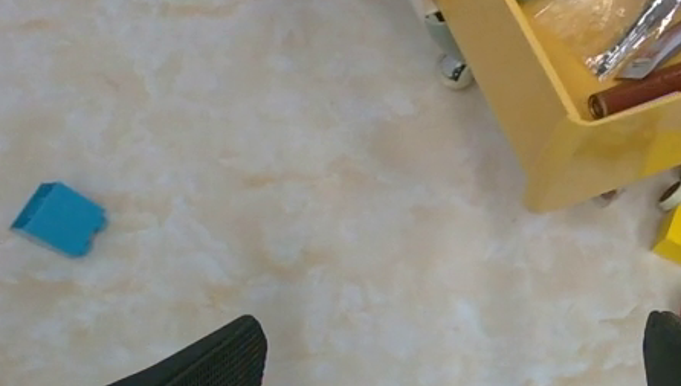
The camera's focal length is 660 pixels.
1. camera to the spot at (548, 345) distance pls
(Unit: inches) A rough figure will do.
About 14 inches
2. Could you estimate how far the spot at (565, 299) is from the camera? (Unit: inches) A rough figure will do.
About 14 inches
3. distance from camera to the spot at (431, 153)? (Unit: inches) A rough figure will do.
About 16 inches
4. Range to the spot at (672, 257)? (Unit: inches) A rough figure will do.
About 14 inches
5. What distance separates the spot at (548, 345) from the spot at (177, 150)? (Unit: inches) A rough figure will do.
About 10 inches
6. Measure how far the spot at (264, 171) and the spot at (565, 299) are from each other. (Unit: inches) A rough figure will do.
About 8 inches
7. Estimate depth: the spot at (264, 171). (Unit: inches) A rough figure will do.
About 16 inches
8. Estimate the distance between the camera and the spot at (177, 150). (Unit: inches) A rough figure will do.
About 17 inches
